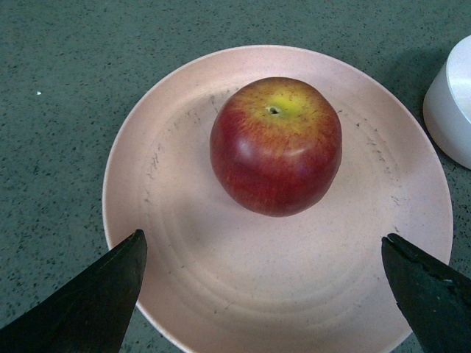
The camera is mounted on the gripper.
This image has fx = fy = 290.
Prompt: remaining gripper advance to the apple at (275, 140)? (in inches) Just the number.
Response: 2.3

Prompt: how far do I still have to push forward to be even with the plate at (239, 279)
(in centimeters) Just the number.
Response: 5.1

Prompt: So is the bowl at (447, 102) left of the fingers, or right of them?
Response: right

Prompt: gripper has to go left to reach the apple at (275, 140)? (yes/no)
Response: no

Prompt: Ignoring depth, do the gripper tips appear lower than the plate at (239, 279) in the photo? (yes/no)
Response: no

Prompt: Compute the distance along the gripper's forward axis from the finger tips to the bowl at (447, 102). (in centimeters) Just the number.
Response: 13.0

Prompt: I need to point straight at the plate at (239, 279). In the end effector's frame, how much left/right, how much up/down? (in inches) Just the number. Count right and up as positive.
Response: (-0.2, -3.0)

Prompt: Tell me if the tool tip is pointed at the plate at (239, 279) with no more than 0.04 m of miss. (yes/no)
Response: no

